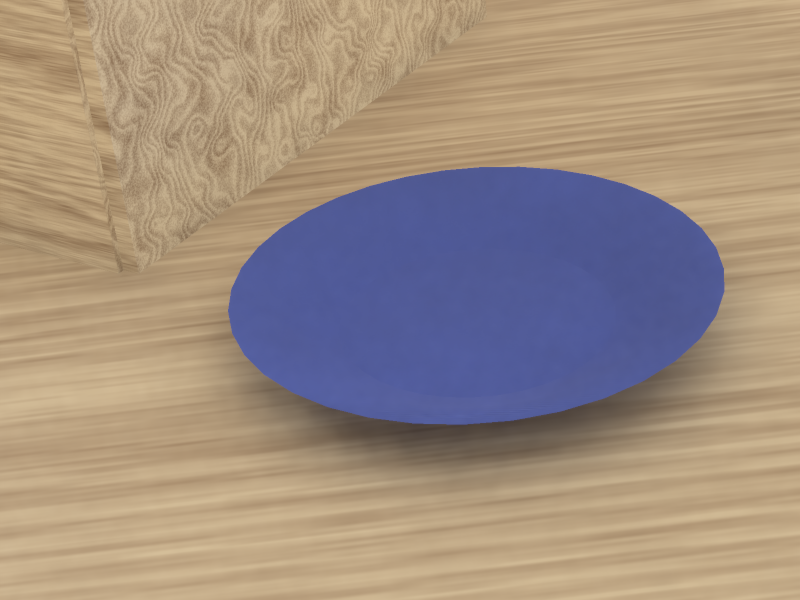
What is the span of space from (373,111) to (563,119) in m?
0.101

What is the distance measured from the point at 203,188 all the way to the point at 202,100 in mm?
42

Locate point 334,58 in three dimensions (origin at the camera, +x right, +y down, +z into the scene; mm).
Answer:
(-33, -122, 821)

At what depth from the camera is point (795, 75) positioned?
0.839 metres

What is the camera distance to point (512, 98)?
2.780 feet

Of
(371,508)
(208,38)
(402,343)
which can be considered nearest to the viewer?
(371,508)

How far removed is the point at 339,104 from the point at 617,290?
0.229 metres

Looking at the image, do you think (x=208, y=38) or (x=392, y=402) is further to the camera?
(x=208, y=38)

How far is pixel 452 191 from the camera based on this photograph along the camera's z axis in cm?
72.6

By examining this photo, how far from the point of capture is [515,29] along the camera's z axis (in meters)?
0.927

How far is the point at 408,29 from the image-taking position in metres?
0.876

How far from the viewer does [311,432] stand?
60.9cm

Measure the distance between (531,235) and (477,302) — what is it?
0.053m

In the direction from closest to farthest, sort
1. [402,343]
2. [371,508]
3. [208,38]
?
[371,508] → [402,343] → [208,38]

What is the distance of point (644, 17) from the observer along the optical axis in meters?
0.925

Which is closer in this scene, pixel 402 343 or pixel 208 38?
pixel 402 343

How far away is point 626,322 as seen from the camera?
0.643m

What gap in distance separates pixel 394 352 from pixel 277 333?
47 millimetres

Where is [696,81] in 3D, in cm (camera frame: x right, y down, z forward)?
(15.4, -11.4, 84.4)

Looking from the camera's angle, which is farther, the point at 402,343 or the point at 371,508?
the point at 402,343

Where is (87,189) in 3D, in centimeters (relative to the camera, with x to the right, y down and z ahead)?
(-13.7, -4.8, 70.9)

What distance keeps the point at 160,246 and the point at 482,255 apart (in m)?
0.147

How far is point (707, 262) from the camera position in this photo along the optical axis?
25.45 inches
